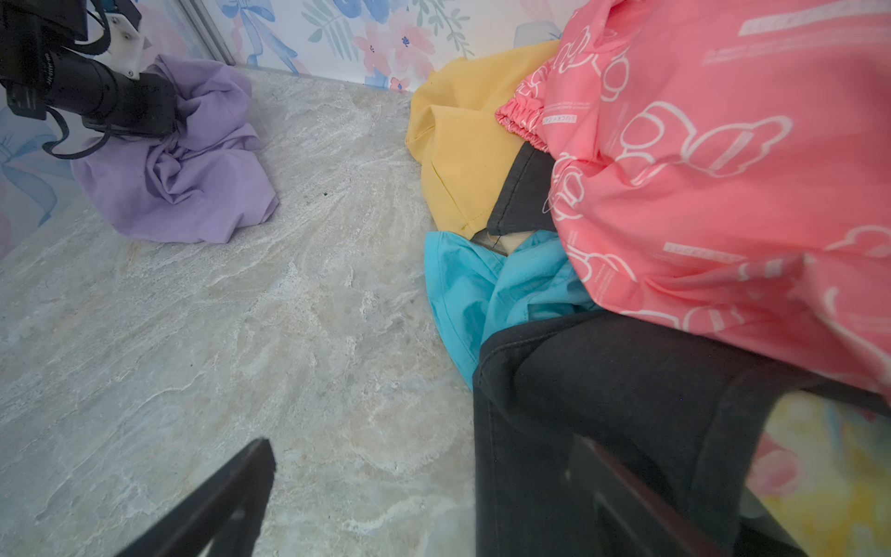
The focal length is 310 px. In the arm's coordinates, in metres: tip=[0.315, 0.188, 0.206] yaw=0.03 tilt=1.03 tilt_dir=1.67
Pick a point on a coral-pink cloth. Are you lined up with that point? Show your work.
Coral-pink cloth: pixel (710, 117)
Where the gripper would land if lowered vertically: (447, 475)
Offset right in the image ≈ 0.131 m
Offset up in the image ≈ 0.119 m
Image right, in the arm's axes = (cos(yaw), sin(yaw)) = (cos(0.03), sin(0.03)) = (1.000, 0.030)
Image up, in the arm's axes = (-sin(yaw), cos(yaw)) = (-0.030, 1.000)
Move = offset right · image right + offset up · image up = 0.131 · (1.000, 0.030) + 0.119 · (-0.030, 1.000) = (0.127, 0.123) m
Goal = tip + move = (0.315, 0.188) + (0.127, 0.123) = (0.442, 0.311) m
Distance to move = √(0.127² + 0.123²) = 0.177 m
Lined up (within 0.02 m)? 0.177 ≥ 0.02, so no
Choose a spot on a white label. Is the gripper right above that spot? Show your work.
White label: pixel (784, 20)
Where the gripper would land if lowered vertically: (447, 475)
Offset right in the image ≈ 0.145 m
Offset up in the image ≈ 0.131 m
Image right, in the arm's axes = (cos(yaw), sin(yaw)) = (cos(0.03), sin(0.03)) = (1.000, 0.030)
Image up, in the arm's axes = (-sin(yaw), cos(yaw)) = (-0.030, 1.000)
Move = offset right · image right + offset up · image up = 0.145 · (1.000, 0.030) + 0.131 · (-0.030, 1.000) = (0.141, 0.135) m
Goal = tip + move = (0.315, 0.188) + (0.141, 0.135) = (0.456, 0.323) m
Distance to move = √(0.141² + 0.135²) = 0.195 m
Lined up (within 0.02 m)? 0.195 ≥ 0.02, so no
